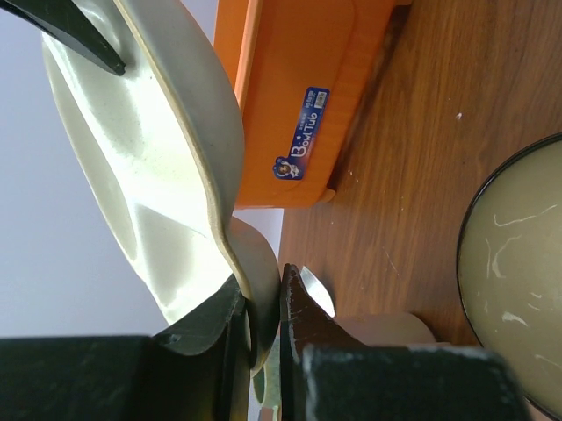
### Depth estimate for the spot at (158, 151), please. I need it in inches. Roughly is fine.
7

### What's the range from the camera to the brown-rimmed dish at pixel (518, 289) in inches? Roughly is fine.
8

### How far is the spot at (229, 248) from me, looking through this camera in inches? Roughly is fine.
4

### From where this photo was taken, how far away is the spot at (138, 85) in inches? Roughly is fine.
7

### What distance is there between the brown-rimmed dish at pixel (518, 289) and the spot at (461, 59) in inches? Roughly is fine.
8

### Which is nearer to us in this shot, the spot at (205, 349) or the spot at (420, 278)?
spot at (205, 349)

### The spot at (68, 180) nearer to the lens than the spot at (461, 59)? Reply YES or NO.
NO.

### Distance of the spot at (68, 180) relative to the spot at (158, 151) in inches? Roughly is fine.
21

